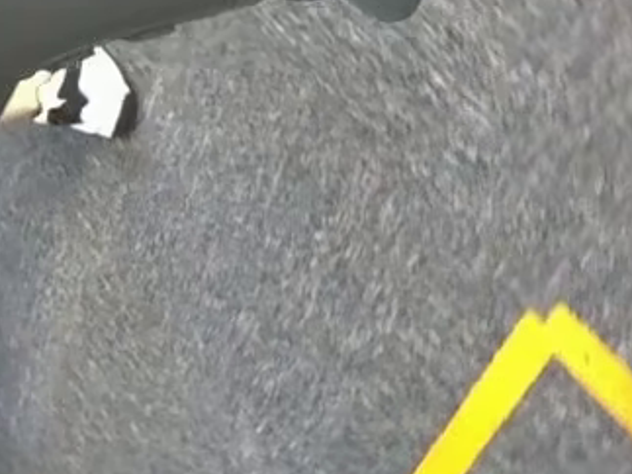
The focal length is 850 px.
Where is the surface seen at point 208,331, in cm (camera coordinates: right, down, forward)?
(-8.5, 7.9, 76.8)

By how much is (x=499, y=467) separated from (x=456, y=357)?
8.0 cm

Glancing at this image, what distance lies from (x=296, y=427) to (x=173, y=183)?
236 mm

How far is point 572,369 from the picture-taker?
20.87 inches

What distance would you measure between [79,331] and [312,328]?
0.961ft

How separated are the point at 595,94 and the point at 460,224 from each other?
13.3 centimetres

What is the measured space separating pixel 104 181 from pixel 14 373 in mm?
240

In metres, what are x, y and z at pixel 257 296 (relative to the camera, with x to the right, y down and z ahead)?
(-0.043, 0.047, 0.721)

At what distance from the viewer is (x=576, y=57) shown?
49.7cm

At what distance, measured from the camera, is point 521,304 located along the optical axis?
54.9 cm

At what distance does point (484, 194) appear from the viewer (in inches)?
21.93

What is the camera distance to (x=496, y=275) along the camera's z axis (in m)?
0.559

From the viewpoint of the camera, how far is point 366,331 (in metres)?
0.641

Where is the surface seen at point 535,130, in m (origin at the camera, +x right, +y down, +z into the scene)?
(0.139, -0.067, 0.524)

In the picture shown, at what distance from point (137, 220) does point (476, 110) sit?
372 millimetres

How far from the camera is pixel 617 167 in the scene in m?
0.489

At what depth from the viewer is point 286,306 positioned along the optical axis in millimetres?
698

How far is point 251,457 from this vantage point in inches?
29.51
